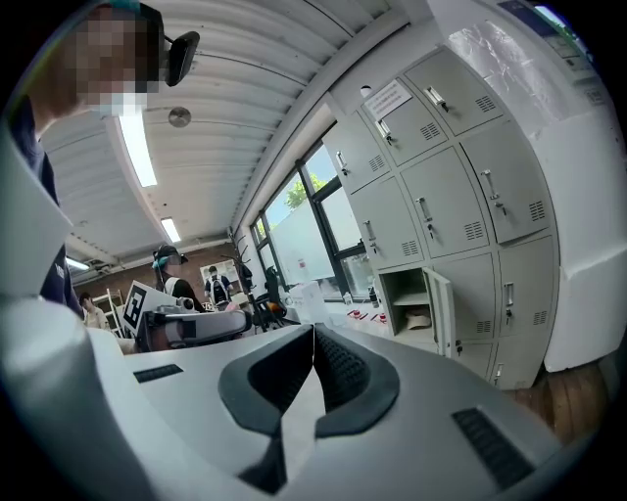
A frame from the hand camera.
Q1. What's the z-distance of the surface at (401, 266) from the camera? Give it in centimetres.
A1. Approximately 66.9 cm.

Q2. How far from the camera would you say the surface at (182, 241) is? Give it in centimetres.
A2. Approximately 332.3 cm.

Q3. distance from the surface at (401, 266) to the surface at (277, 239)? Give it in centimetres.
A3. Approximately 261.2 cm.

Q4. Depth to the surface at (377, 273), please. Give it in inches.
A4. Approximately 30.5 in.

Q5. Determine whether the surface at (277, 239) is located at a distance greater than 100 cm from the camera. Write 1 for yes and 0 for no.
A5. 1

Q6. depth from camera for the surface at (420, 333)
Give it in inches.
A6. Approximately 26.9 in.

